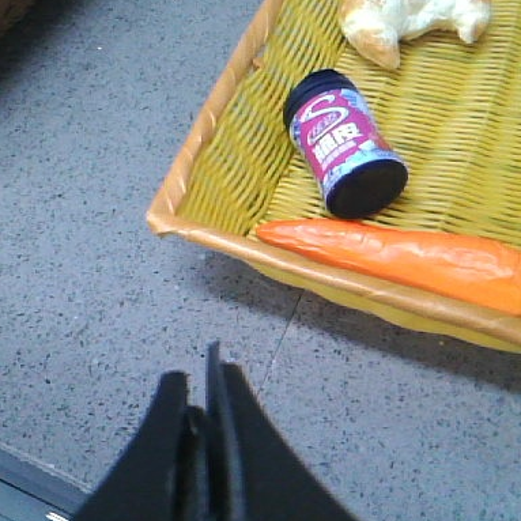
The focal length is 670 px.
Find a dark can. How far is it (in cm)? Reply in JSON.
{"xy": [359, 172], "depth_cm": 35.2}
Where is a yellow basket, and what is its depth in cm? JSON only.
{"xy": [508, 174], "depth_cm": 40.4}
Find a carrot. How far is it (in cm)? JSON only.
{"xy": [468, 267], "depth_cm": 32.0}
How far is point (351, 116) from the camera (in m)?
0.372
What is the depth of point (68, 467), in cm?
31.8
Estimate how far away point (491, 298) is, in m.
0.315
